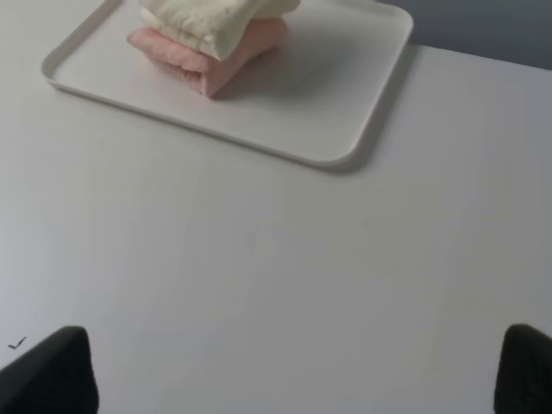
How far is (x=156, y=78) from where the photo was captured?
22.96 inches

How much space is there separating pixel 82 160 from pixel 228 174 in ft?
0.48

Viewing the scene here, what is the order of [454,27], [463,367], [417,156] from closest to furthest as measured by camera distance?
[463,367] → [417,156] → [454,27]

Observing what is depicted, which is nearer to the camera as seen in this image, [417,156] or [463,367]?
[463,367]

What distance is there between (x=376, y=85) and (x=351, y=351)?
0.30 m

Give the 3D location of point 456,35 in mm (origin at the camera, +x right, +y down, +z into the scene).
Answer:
(240, -231, 709)

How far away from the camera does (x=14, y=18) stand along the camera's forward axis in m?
0.65

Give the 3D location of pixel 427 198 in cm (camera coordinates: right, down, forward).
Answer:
(13.6, -0.9, 47.7)

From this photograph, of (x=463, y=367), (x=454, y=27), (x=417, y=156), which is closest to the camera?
(x=463, y=367)

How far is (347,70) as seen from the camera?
58.2 cm

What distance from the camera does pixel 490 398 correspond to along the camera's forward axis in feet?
1.24

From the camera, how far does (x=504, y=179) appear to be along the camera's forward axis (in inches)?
19.15

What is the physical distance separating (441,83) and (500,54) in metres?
0.20

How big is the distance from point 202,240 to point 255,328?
0.310 feet

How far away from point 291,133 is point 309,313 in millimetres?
198

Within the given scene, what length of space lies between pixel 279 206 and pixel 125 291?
0.497ft

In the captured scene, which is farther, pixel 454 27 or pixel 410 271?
pixel 454 27

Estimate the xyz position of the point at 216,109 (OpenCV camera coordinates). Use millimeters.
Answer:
(-64, -105, 555)

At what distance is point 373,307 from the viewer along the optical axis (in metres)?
0.42

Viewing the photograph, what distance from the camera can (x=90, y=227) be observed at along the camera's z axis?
47.0 cm

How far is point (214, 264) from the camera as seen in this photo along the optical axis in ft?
1.46

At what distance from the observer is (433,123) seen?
529 millimetres

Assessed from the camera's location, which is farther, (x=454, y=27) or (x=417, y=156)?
(x=454, y=27)
